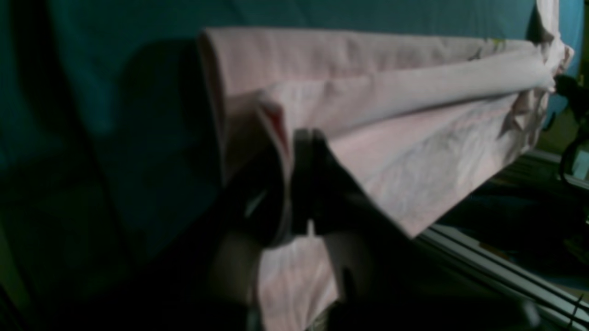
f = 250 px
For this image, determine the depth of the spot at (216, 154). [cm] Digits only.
11.7

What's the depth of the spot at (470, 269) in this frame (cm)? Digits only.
38.8

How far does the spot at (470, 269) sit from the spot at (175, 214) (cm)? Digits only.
44.7

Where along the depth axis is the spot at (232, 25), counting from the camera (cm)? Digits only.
10.2

